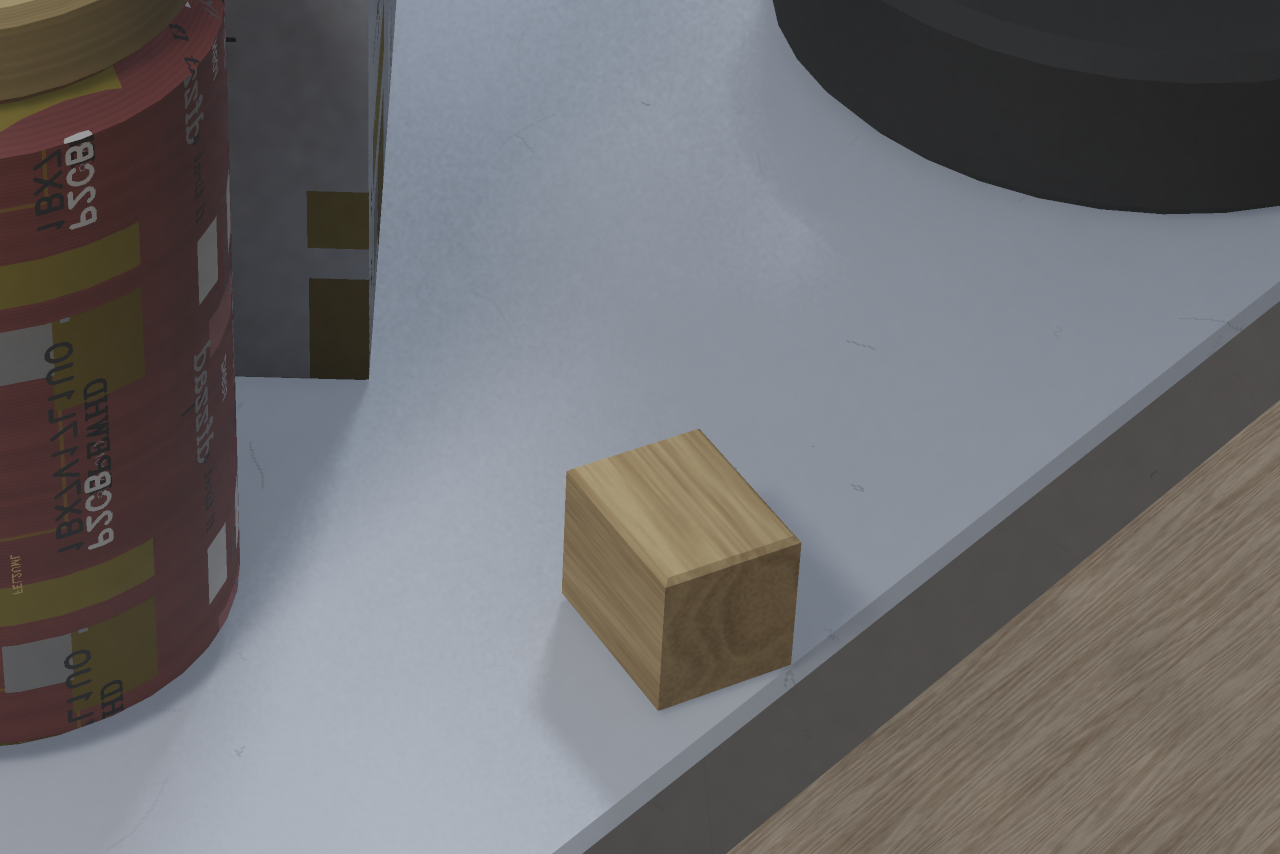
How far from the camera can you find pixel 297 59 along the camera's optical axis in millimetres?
637

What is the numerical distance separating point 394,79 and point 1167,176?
0.479 feet

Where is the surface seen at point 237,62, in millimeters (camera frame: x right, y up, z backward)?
(-64, 58, -637)

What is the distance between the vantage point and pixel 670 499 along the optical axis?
61.4cm

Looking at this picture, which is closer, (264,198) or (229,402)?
(229,402)

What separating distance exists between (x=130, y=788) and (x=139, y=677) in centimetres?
1.7

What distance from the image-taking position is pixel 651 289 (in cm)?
70.2

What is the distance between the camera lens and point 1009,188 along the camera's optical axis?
2.392 feet

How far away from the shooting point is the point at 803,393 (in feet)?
2.232

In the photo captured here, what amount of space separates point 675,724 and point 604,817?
0.076 ft

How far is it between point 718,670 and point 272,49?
122 millimetres

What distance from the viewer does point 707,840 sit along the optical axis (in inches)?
24.60

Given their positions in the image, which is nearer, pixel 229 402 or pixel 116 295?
pixel 116 295

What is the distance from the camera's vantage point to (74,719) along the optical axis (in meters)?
0.597

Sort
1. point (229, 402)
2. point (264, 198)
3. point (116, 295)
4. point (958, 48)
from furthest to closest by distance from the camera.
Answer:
point (958, 48) → point (264, 198) → point (229, 402) → point (116, 295)

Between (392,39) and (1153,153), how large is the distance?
0.478ft

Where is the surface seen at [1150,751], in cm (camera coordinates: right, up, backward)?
(25.1, -15.9, -196.7)

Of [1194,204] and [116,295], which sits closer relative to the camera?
[116,295]

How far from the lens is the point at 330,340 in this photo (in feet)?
2.204

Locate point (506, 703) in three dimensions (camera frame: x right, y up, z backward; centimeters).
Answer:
(-2.1, -4.3, -61.6)

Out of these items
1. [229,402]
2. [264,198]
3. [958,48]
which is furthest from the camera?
[958,48]

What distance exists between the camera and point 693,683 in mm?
615

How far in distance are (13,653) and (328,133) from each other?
109 millimetres
